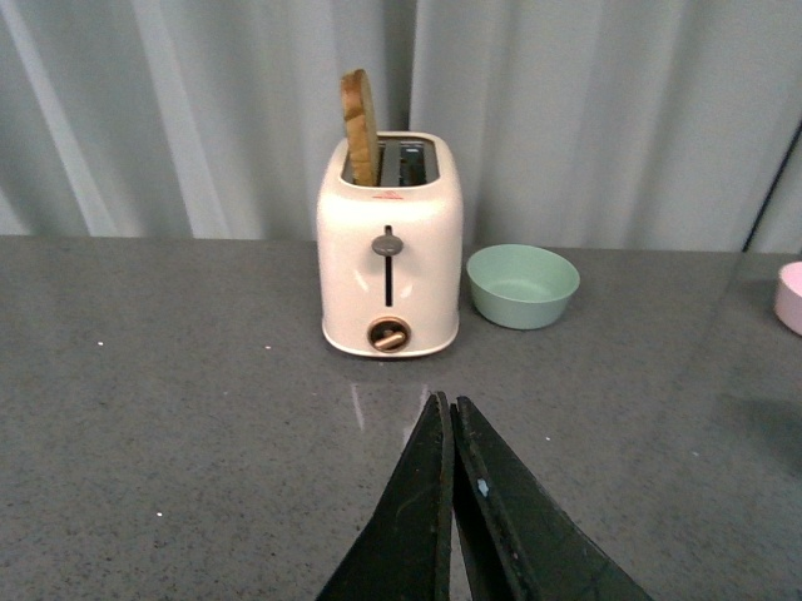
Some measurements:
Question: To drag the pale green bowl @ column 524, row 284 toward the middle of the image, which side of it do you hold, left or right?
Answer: Left

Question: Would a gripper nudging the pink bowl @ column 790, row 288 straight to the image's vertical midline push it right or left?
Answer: Left

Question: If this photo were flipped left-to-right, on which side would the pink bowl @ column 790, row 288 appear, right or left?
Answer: Left

